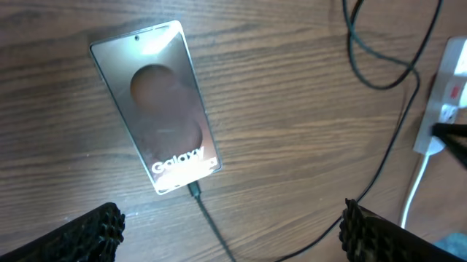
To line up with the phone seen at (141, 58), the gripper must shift left.
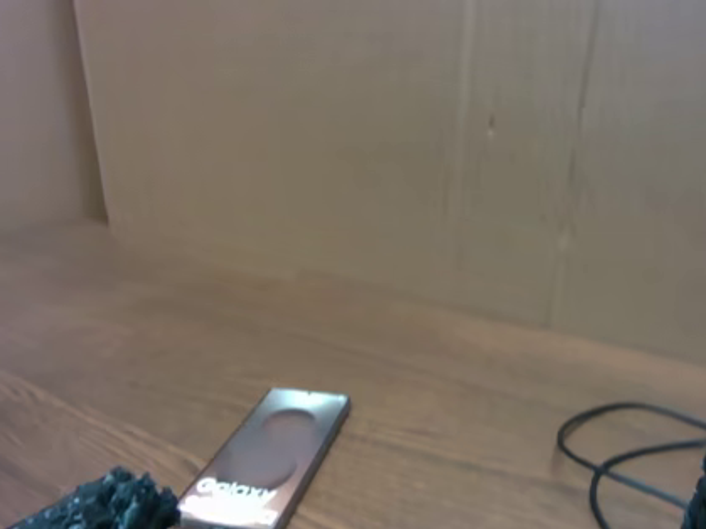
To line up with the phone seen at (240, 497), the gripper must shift left.
